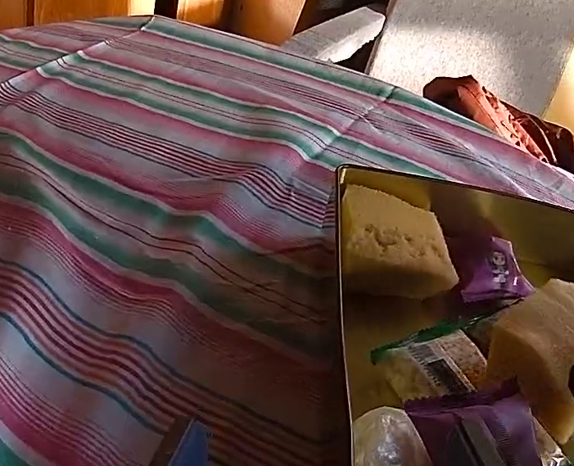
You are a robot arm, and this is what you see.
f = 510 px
- Is pixel (447, 349) in excess of 46 centimetres from the lens? Reply YES or NO.
- NO
- Between pixel (261, 430) and pixel (452, 207), which is further from where the shot was taken?
- Pixel (452, 207)
- What is the distance between the camera and pixel (1, 237)?
- 26.8 centimetres
- what is distance of pixel (251, 219) to the camera
- 32.4 centimetres
- What depth does the camera see pixel (88, 27) at?
- 59.9 centimetres
- What is the distance between the camera and pixel (348, 36)?
- 78.4 centimetres
